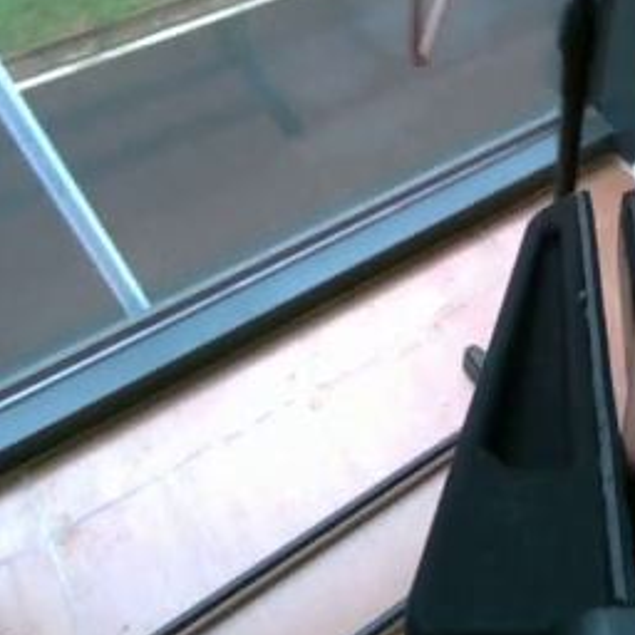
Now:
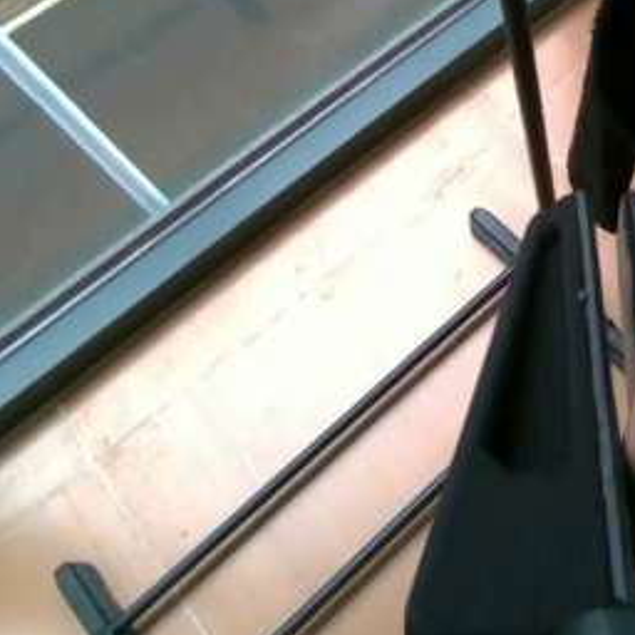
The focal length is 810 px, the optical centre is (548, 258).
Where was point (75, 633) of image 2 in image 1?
out of view
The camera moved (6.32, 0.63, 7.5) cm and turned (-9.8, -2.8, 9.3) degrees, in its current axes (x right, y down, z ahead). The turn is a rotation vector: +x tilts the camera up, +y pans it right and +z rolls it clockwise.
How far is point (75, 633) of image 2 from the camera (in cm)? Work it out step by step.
Match in image 1: out of view, so can't triangulate
Depth by eye ≈ 106.9 cm
